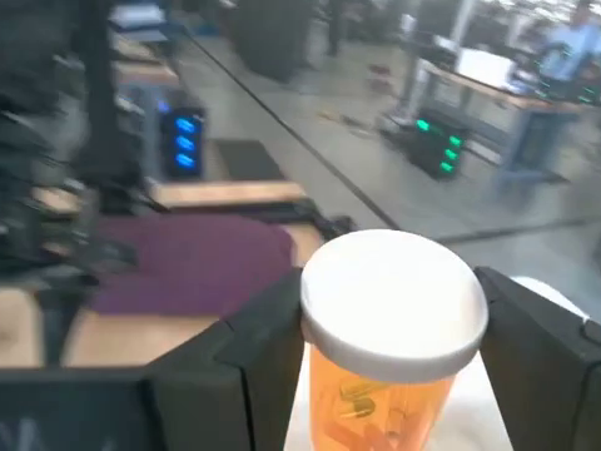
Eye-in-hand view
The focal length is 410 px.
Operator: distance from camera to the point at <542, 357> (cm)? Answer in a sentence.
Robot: The camera is separated from the point at <542, 357> by 6.5 centimeters.
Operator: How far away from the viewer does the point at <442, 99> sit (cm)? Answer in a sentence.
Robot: Looking through the camera, the point at <442, 99> is about 389.6 centimeters away.
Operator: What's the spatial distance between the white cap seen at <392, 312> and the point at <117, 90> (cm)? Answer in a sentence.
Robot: The straight-line distance between the white cap seen at <392, 312> and the point at <117, 90> is 61.6 centimeters.
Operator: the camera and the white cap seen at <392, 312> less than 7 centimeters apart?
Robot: no
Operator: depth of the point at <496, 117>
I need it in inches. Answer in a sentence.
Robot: In camera coordinates, the point at <496, 117> has a depth of 143.1 inches.
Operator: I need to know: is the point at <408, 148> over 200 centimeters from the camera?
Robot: yes
